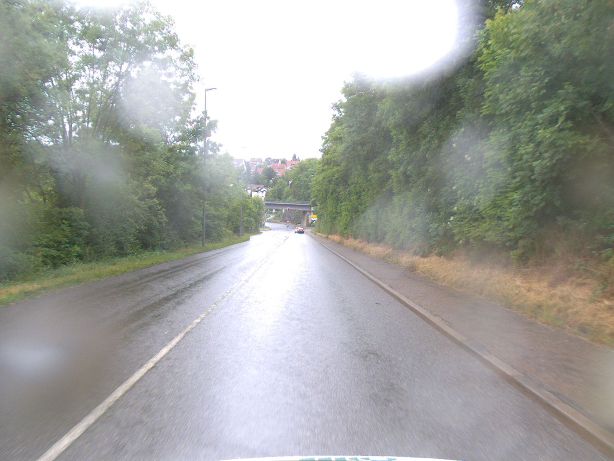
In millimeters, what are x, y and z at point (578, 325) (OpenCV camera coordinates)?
(4331, 1439, 9824)

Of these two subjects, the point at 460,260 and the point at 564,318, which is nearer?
the point at 564,318

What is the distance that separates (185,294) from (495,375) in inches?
354

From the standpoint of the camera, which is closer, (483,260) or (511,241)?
(511,241)

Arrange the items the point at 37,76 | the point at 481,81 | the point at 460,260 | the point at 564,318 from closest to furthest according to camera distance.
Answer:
the point at 564,318 < the point at 37,76 < the point at 481,81 < the point at 460,260

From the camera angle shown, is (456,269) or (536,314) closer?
(536,314)

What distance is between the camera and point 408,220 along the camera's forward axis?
29855 mm

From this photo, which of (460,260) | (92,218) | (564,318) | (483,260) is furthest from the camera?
(92,218)

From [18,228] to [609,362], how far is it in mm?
16529

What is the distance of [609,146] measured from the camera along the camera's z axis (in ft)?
38.9

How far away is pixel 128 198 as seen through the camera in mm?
28341

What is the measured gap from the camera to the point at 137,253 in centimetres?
2898

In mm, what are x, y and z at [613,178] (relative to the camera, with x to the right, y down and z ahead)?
(6048, -983, 12148)

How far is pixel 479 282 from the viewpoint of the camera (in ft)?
52.3

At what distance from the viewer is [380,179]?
38.5 meters

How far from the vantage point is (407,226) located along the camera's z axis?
30317 mm

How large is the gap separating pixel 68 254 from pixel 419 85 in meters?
13.4

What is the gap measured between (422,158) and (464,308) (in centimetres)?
1580

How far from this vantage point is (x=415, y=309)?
11557mm

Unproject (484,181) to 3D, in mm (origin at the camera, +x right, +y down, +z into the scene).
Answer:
(5093, -1327, 17687)

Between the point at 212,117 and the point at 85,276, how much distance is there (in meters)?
23.2

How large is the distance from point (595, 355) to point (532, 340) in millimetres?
973

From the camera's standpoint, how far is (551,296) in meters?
12.0
